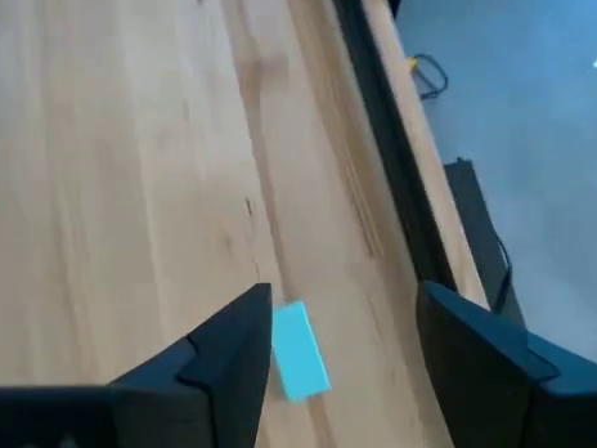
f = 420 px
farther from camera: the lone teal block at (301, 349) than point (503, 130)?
No
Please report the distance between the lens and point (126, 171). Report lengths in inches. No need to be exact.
13
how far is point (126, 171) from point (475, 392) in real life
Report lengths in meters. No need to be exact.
0.31
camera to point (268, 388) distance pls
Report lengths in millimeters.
285
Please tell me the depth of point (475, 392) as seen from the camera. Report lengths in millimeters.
73
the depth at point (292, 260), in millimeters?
307
